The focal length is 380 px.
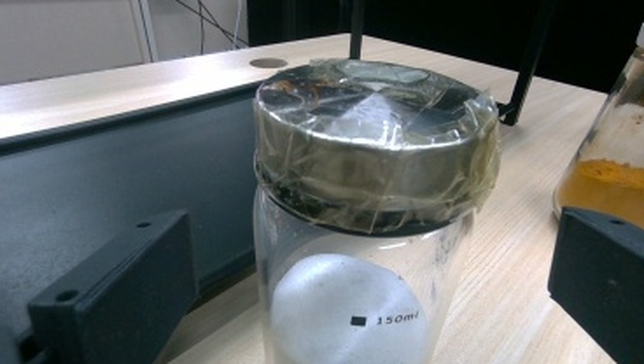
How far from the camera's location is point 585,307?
0.077m

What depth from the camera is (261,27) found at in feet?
5.295

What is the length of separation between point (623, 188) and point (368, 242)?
159mm

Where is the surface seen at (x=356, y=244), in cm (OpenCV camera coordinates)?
(0.6, 1.2, 7.1)

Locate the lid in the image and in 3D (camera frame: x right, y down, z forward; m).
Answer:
(377, 144), at (0.009, -0.006, 0.062)

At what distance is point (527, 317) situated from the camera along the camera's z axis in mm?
149

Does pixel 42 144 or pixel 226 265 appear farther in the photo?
pixel 42 144

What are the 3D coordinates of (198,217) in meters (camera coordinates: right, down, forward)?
(-0.060, 0.018, 0.188)

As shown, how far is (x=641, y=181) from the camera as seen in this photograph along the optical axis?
15.9 centimetres

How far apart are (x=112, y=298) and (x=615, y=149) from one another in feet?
0.655

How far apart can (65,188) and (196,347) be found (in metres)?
0.125

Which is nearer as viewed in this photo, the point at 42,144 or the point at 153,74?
the point at 42,144

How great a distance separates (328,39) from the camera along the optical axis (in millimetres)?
608

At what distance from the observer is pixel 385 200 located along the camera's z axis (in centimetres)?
6.4

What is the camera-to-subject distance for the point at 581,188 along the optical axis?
18.1 cm

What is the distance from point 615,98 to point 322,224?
174 millimetres

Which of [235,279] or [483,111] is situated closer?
[483,111]

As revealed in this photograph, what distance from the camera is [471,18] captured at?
2.749 ft
